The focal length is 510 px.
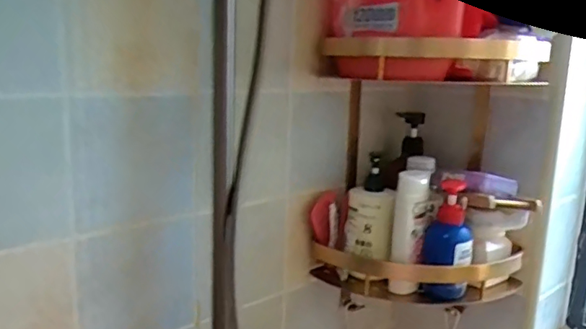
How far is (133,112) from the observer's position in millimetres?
570

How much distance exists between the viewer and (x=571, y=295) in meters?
0.844

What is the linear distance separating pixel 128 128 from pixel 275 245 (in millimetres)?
268

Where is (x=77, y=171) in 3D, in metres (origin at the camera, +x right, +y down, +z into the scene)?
(-0.223, 0.007, 0.525)

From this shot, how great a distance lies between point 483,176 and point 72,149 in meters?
0.533

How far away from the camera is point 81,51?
526 millimetres

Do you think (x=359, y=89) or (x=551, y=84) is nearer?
(x=551, y=84)

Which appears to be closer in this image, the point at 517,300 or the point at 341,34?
the point at 341,34

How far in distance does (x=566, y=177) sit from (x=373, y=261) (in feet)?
1.037

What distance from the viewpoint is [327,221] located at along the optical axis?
74.4cm

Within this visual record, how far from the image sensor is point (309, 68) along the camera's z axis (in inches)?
28.53

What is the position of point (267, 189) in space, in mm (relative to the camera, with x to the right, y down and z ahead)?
(-34, 33, 669)

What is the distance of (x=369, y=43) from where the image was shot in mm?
713

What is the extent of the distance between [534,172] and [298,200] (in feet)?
1.152

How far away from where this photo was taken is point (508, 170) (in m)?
0.776

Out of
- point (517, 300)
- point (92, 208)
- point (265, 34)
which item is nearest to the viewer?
point (92, 208)

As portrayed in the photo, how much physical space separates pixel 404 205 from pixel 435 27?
0.237 meters

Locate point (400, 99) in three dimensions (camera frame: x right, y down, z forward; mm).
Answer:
(181, -109, 855)

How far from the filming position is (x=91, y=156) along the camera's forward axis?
1.765 ft

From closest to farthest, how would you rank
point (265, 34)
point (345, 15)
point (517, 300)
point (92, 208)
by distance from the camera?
point (92, 208) → point (265, 34) → point (345, 15) → point (517, 300)

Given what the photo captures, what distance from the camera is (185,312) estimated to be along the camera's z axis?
2.193ft

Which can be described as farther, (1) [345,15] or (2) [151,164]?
(1) [345,15]

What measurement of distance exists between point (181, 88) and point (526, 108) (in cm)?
49.6
